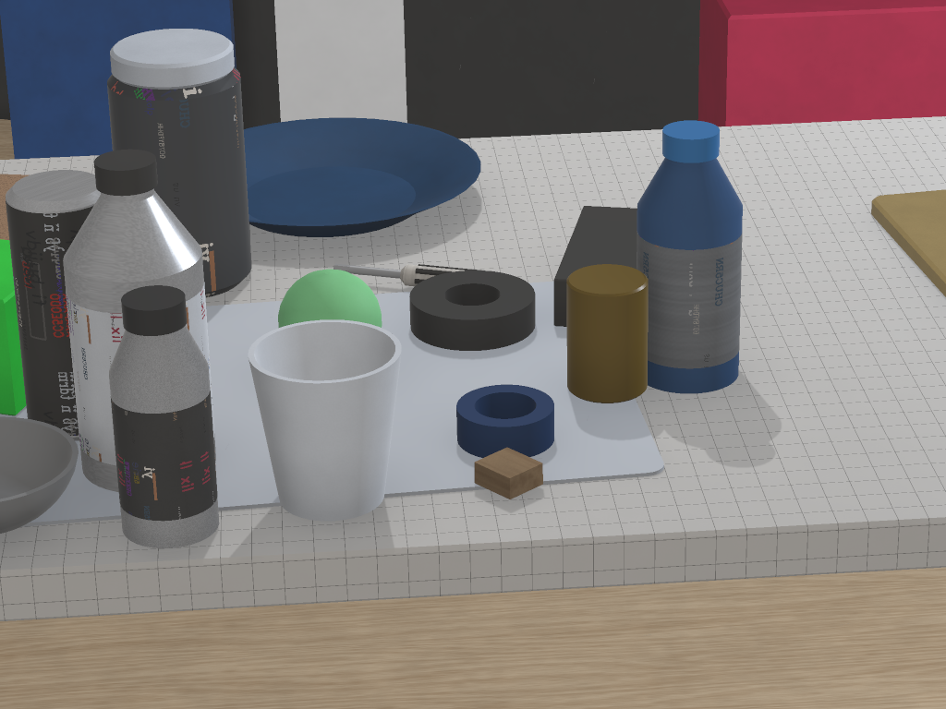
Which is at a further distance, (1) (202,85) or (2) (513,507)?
(1) (202,85)

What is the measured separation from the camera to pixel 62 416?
53.02 inches

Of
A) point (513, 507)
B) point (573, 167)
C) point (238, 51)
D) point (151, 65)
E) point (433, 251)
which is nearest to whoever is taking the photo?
point (513, 507)

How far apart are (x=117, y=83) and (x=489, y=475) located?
1.180 ft

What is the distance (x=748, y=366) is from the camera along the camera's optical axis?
4.685 feet

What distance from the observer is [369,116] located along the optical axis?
13.054ft

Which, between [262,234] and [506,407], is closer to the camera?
[506,407]

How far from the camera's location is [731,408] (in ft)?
4.530

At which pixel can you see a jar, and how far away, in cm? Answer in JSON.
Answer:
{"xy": [188, 138], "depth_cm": 148.2}

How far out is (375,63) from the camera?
394.4cm

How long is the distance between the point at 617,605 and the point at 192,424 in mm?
1807

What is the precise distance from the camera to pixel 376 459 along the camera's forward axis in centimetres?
126.5

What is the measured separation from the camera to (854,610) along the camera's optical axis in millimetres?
2970

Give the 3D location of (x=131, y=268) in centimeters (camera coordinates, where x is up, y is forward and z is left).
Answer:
(4.2, 125.4, 16.5)

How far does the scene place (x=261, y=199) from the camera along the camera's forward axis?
1.664m

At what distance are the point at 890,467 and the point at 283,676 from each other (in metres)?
1.634

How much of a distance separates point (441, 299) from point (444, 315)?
0.022 meters

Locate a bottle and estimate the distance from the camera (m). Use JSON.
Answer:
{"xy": [163, 424], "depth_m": 1.221}

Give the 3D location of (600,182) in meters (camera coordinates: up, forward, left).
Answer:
(0.112, 1.692, -0.083)
